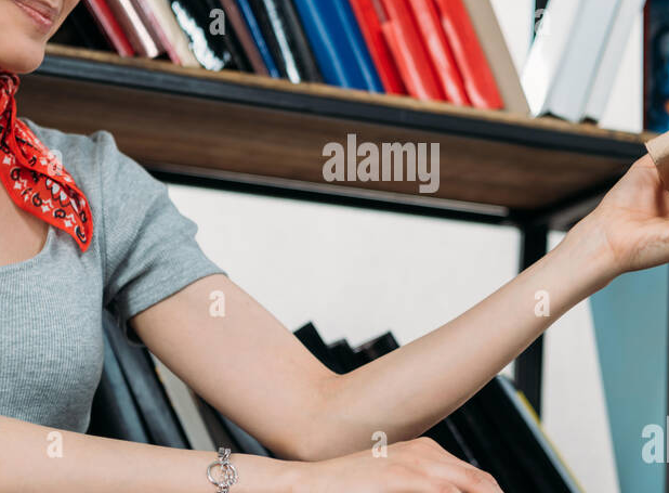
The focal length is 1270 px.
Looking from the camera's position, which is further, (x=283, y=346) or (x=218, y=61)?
(x=218, y=61)

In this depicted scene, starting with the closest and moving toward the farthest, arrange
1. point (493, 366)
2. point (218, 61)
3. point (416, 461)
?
1. point (416, 461)
2. point (493, 366)
3. point (218, 61)

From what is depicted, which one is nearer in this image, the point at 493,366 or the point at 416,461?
the point at 416,461

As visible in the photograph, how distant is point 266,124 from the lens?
1565mm

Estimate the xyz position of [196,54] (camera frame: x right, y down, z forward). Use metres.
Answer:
(-0.16, -0.22, 1.48)

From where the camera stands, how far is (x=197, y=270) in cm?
122

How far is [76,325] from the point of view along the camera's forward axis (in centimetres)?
112

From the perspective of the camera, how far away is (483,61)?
159cm

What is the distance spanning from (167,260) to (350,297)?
0.78 metres

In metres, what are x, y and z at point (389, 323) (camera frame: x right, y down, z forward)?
(0.09, 0.12, 2.00)

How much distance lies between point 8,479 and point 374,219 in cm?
112

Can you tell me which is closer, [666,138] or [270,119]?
[666,138]

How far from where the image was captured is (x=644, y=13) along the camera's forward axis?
1.72m

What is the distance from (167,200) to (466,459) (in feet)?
1.88

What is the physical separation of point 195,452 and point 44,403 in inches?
7.6

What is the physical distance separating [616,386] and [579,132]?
403 mm

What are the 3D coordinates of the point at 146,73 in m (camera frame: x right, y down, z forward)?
(-0.21, -0.19, 1.43)

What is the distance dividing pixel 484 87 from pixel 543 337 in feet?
1.75

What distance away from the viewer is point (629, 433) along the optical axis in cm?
171

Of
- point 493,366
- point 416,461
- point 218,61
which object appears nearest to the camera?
point 416,461

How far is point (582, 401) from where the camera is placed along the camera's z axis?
2023 mm

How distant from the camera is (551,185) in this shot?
1777 mm

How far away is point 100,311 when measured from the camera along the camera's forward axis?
1.17 meters
